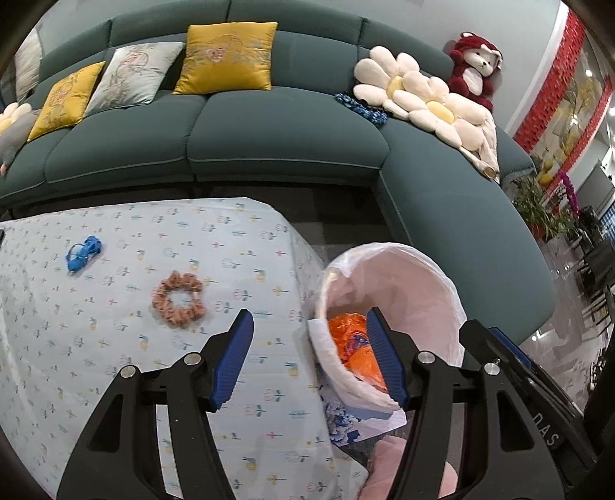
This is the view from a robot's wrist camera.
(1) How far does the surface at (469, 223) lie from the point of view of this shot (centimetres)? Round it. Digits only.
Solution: 59
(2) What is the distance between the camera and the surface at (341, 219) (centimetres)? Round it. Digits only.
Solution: 106
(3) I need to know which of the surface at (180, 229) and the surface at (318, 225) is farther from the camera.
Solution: surface at (318, 225)
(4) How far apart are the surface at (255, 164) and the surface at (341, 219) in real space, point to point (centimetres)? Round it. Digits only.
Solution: 49
